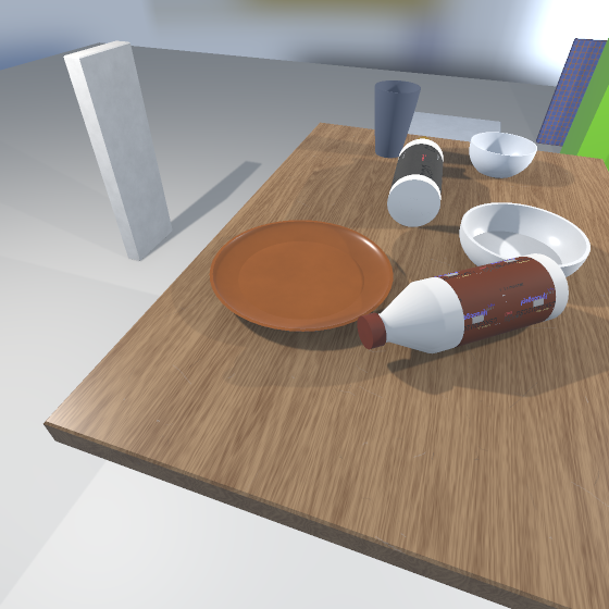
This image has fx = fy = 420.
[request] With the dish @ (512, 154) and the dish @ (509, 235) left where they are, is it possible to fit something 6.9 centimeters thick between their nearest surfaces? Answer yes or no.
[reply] Yes
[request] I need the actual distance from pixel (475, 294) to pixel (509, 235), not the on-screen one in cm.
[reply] Approximately 23.1 centimeters
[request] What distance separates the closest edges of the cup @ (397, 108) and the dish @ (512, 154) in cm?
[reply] Approximately 10.1 centimeters
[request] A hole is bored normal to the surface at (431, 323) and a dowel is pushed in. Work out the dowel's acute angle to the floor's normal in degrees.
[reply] Approximately 59 degrees
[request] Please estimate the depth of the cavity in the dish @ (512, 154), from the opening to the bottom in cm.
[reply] Approximately 4.2 centimeters
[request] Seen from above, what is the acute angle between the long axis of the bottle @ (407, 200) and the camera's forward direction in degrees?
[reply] Approximately 15 degrees
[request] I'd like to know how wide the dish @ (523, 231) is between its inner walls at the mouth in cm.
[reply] Approximately 13.2 centimeters
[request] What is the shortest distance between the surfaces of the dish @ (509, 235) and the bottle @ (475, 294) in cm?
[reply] Approximately 0.5 centimeters
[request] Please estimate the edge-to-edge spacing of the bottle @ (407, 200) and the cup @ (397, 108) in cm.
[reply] Approximately 2.9 centimeters
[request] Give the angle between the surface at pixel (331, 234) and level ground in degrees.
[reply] Approximately 25 degrees
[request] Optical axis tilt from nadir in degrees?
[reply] Approximately 48 degrees
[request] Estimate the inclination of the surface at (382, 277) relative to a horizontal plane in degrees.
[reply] Approximately 29 degrees
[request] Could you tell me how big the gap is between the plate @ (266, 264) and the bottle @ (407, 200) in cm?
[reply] Approximately 6.6 centimeters
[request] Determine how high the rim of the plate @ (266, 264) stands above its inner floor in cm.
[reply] Approximately 1.3 centimeters
